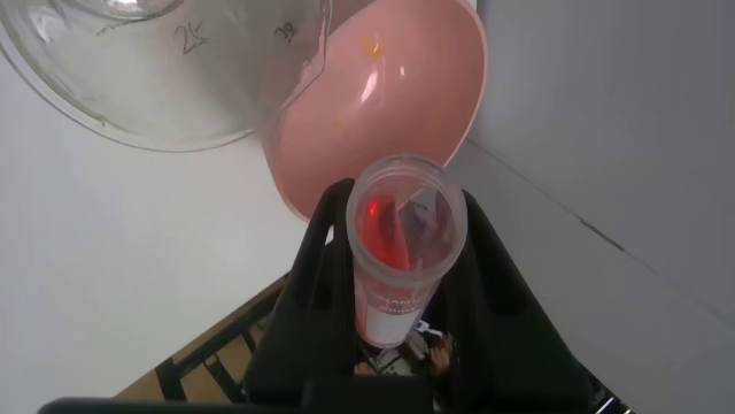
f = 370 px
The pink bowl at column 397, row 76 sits 26.6cm from the camera.
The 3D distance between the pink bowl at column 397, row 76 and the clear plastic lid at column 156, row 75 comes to 15.3cm.
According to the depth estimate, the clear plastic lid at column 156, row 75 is 19.2cm from the camera.
